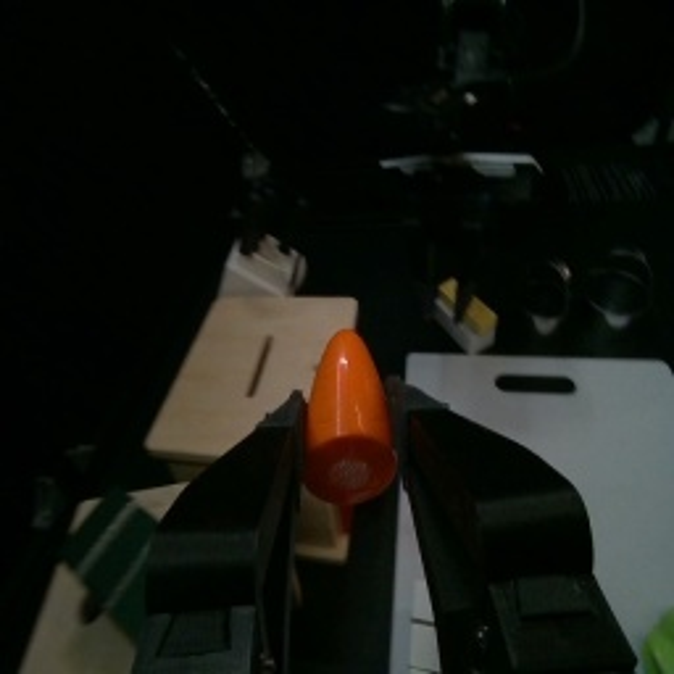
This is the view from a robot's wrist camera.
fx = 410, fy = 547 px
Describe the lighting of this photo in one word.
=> Dim
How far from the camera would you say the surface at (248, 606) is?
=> 70 mm
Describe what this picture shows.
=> A black gripper holds a shiny orange tapered object above a dark table with a white board, a light wooden box with a slot, and a striped green cloth.
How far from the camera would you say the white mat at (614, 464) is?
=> 371 mm
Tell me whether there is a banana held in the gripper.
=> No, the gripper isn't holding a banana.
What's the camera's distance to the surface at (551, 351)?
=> 458 mm
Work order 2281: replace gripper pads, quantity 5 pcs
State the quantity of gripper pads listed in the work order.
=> 5 pcs
